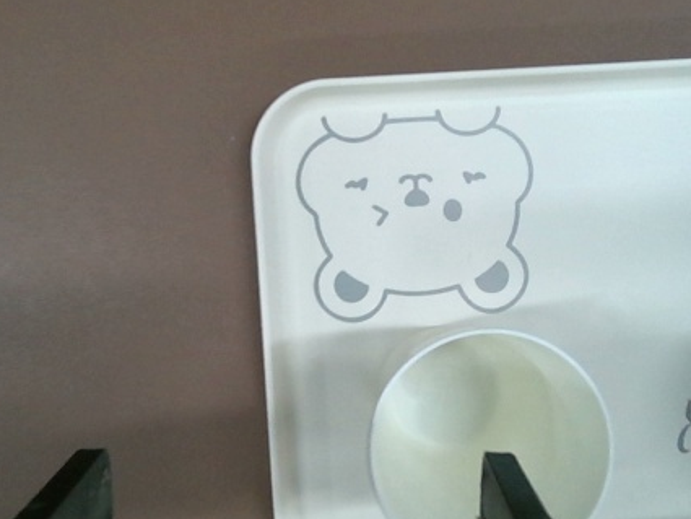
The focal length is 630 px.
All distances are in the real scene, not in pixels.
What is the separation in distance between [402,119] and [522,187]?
0.061 m

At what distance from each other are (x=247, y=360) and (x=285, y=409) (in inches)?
1.06

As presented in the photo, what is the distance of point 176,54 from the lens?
10.86 inches

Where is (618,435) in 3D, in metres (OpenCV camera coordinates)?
(0.121, 0.078, 0.282)

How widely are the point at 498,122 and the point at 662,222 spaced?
8.5 centimetres

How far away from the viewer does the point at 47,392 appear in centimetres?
27.7

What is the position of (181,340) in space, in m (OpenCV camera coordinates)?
(-0.073, 0.036, 0.278)

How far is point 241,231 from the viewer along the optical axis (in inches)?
10.93

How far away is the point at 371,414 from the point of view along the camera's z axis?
0.278m

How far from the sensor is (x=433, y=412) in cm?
27.9

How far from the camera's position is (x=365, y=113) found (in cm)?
27.6

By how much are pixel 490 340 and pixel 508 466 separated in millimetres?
139

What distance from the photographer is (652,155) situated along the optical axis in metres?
0.280

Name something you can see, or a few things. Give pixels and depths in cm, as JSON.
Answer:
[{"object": "tray", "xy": [656, 161], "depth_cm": 28.0}]

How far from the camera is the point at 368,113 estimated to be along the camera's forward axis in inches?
10.85
